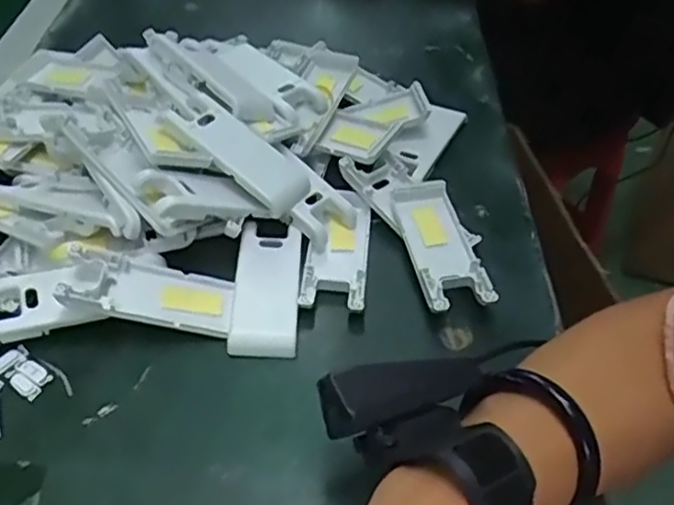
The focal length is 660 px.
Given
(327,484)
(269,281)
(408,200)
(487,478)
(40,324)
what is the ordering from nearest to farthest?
1. (487,478)
2. (327,484)
3. (40,324)
4. (269,281)
5. (408,200)

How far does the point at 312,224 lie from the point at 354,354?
91mm

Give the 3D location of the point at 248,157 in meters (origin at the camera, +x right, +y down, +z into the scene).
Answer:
(-0.057, -0.061, 0.421)

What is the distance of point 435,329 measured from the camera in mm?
390

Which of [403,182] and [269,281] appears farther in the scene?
[403,182]

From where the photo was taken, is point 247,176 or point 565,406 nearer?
point 565,406

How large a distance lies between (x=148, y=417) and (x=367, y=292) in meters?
0.144

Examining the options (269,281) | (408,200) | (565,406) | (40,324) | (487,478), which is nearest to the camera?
(487,478)

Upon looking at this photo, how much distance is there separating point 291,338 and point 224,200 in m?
0.106

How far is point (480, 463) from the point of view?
253 millimetres

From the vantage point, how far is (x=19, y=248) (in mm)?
393

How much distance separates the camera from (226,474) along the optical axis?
1.063 feet

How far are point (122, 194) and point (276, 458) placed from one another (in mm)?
182

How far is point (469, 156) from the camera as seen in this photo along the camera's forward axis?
1.662 feet

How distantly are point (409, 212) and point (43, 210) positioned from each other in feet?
0.760

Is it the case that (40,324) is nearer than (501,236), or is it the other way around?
(40,324)

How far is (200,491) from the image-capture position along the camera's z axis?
1.041ft

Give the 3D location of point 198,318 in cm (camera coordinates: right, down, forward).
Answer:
(-8.0, 3.8, 38.0)

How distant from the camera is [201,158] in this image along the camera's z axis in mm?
417

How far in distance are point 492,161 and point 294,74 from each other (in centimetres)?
16.1

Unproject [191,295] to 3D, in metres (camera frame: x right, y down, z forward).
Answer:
(-0.086, 0.025, 0.390)

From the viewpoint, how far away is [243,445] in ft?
1.102

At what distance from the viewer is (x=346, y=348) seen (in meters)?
0.382
